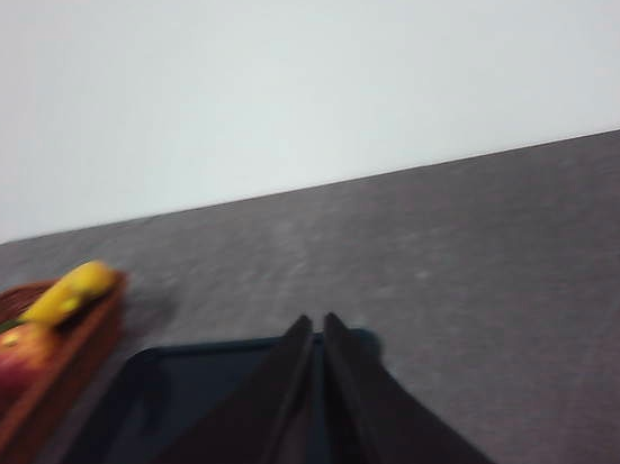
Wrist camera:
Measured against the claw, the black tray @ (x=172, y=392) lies left.
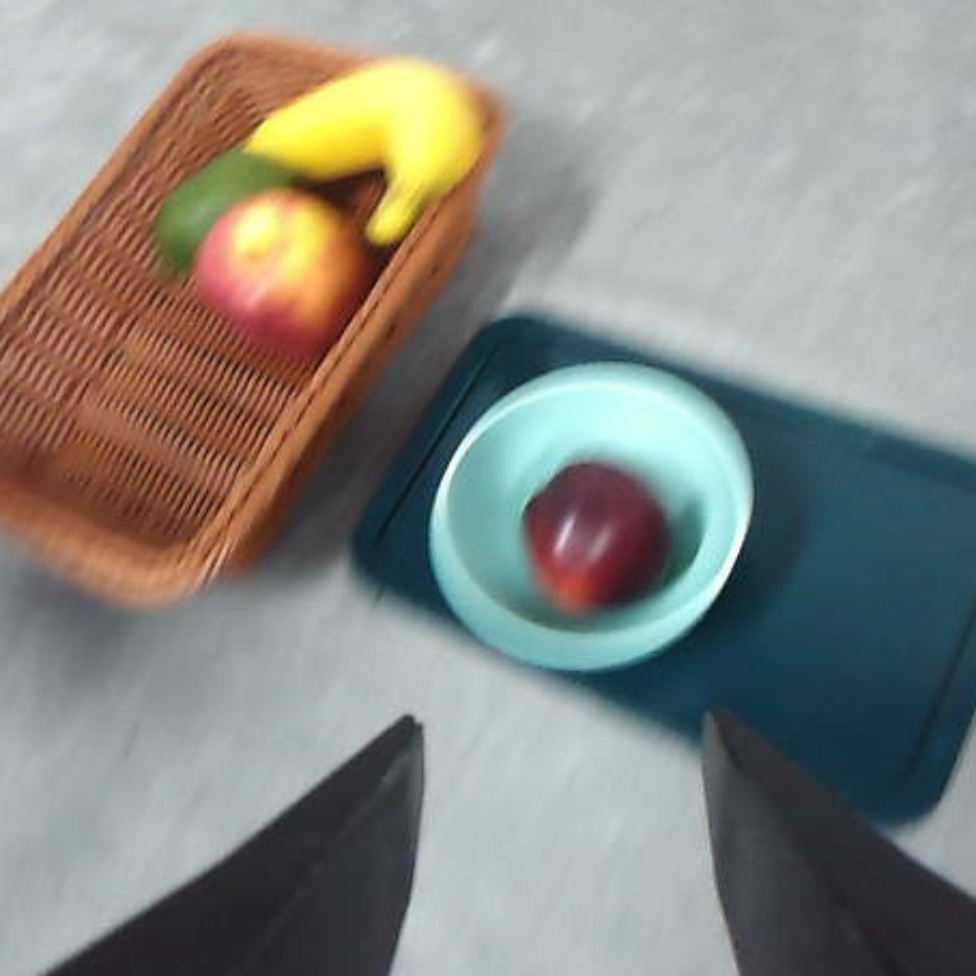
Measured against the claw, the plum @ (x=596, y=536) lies right.
